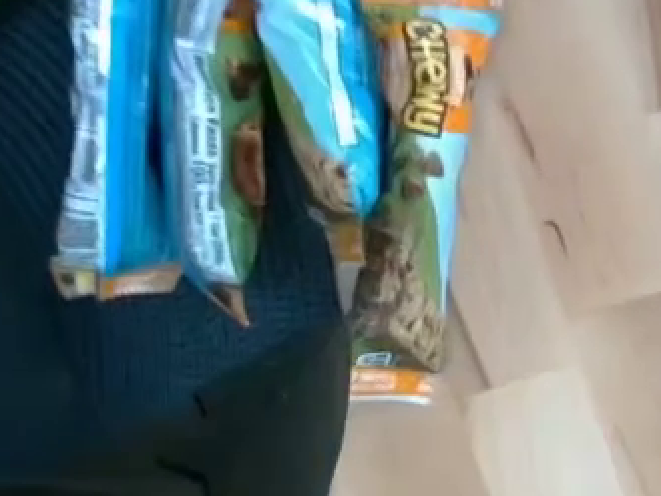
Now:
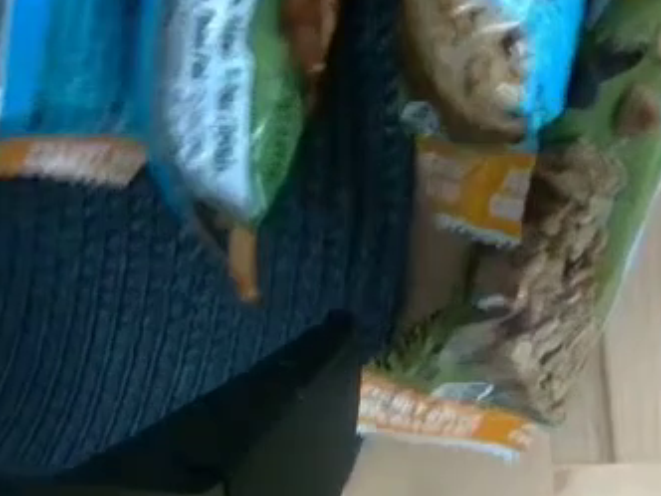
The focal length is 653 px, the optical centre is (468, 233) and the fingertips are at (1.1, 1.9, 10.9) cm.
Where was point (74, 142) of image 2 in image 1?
[143, 272]
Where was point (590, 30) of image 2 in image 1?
[388, 154]
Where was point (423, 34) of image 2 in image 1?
[305, 177]
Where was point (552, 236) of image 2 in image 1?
[389, 258]
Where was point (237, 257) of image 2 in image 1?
[236, 307]
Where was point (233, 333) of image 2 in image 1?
[245, 351]
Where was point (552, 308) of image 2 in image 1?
[400, 296]
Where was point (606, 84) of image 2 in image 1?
[395, 179]
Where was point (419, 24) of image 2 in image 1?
[302, 172]
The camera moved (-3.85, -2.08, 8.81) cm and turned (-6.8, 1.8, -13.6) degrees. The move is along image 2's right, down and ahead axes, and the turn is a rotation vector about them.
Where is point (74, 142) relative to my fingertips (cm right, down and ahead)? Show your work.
Match in image 1: (143, 272)
Lens distortion: small
Without the rotation = (143, 272) rotated by (6.8, -1.8, 13.6) degrees = (124, 113)
Shift in x = 124 − 74 = 50 px
Pixels from centre = 124 − 468 = -344 px
Depth = (focal length × move right − pixels from centre × move ahead) ÷ shift = (653 × (-3.85) − (-344) × 8.81) ÷ 50 = (-2514.05 − (-3030.64)) ÷ 50 = 516.59 ÷ 50 = 10.3 cm
Right of the camera = (x − centre x) × depth ÷ focal length = (74 − 468) × 10.3 ÷ 653 = -6.2 cm
Down from the camera = (y − centre y) × depth ÷ focal length = (142 − 233) × 10.3 ÷ 653 = -1.4 cm
Offset = (right, down, depth) − fingertips = (-6.2, -1.4, 10.3) − (1.1, 1.9, 10.9) = (-7.3, -3.3, -0.6) cm
Between the fingers? no
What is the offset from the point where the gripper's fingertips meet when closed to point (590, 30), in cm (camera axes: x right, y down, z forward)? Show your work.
Match in image 1: (388, 154)
Lens distortion: small
Without the rotation = (388, 154) rotated by (6.8, -1.8, 13.6) degrees = (396, 54)
Shift in x = 396 − 590 = -194 px
Pixels from centre = 396 − 468 = -72 px
Depth = (focal length × move right − pixels from centre × move ahead) ÷ shift = (653 × (-3.85) − (-72) × 8.81) ÷ (-194) = (-2514.05 − (-634.32)) ÷ (-194) = -1879.73 ÷ (-194) = 9.7 cm
Right of the camera = (x − centre x) × depth ÷ focal length = (590 − 468) × 9.7 ÷ 653 = 1.8 cm
Down from the camera = (y − centre y) × depth ÷ focal length = (30 − 233) × 9.7 ÷ 653 = -3.0 cm
Offset = (right, down, depth) − fingertips = (1.8, -3.0, 9.7) − (1.1, 1.9, 10.9) = (0.7, -4.9, -1.2) cm
Between the fingers? no
